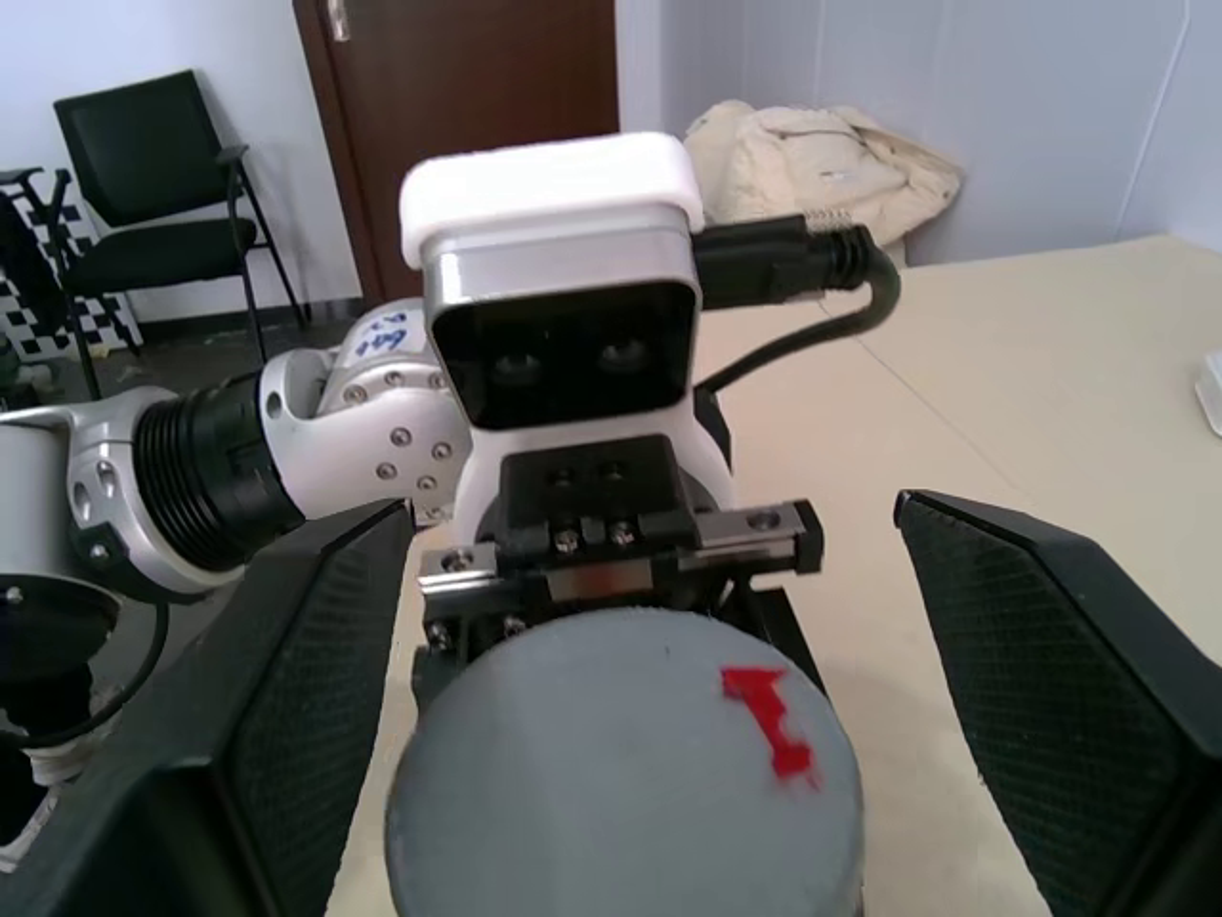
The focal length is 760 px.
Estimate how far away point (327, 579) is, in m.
0.07
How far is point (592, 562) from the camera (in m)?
0.13
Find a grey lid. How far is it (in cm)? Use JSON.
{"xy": [587, 778], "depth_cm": 7.6}
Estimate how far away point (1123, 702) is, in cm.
6.1
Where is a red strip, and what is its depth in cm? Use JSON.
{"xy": [753, 686], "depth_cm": 8.4}
